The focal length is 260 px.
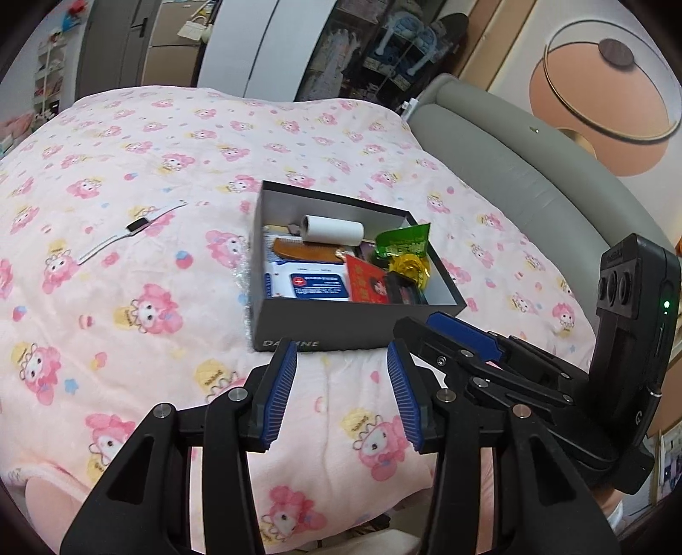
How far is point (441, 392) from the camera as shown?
3.02 inches

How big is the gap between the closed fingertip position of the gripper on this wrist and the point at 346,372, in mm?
226

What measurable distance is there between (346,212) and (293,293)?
22.1 centimetres

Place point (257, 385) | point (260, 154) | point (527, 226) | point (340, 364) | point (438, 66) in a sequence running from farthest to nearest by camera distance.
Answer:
point (438, 66), point (527, 226), point (260, 154), point (340, 364), point (257, 385)

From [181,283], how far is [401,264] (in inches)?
13.61

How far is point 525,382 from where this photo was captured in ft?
0.29

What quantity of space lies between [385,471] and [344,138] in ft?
3.48

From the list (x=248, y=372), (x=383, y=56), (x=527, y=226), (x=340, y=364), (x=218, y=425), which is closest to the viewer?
(x=218, y=425)

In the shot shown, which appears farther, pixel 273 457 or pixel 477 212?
pixel 477 212

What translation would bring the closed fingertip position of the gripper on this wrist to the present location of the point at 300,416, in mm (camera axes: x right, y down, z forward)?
(-44, 125, 140)

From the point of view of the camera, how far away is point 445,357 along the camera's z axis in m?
0.12

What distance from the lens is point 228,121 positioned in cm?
73.1

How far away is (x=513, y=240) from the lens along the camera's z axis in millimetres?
674

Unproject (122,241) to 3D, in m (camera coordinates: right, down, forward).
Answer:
(-0.351, -0.059, 0.314)

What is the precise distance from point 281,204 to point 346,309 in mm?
242

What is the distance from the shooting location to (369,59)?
5.033 feet

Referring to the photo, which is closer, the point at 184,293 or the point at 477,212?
the point at 184,293

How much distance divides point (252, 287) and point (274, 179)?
355 millimetres

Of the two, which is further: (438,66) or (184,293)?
(438,66)

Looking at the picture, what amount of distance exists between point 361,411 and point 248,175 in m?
0.54

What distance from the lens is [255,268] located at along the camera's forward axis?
31.8 centimetres

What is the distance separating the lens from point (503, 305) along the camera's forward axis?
48.6 centimetres

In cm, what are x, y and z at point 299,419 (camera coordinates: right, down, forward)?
(-4.5, 16.2, 26.9)

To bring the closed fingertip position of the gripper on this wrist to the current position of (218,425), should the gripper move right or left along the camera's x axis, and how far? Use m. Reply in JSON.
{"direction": "left", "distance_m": 0.033}

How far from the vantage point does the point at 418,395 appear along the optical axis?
3.04 inches

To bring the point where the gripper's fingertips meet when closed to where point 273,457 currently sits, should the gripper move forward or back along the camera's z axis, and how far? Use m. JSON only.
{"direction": "forward", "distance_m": 0.097}

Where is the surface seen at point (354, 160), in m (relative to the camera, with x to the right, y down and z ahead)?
(0.053, -0.407, 0.841)
